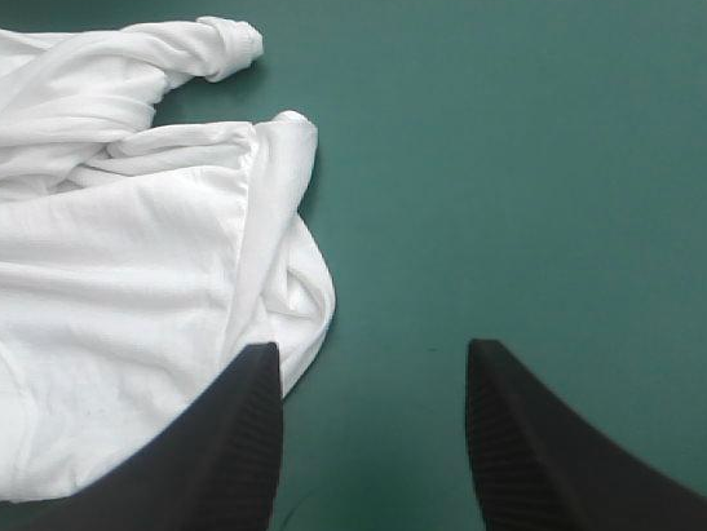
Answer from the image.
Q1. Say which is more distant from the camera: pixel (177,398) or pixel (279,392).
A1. Pixel (177,398).

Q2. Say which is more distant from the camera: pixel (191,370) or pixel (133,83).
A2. Pixel (133,83).

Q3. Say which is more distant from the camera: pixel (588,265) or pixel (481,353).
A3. Pixel (588,265).

